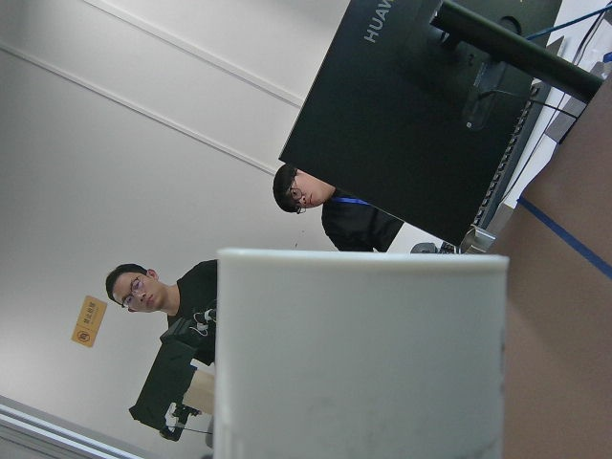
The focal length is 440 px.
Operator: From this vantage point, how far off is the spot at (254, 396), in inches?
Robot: ~4.1 in
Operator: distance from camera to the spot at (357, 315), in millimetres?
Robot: ~96 mm
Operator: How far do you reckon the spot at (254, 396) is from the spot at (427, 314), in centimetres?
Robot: ~4.4 cm
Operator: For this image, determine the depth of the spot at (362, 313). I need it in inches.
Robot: ~3.8 in
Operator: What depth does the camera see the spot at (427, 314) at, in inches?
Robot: ~4.0 in
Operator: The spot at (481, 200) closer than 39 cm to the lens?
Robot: No
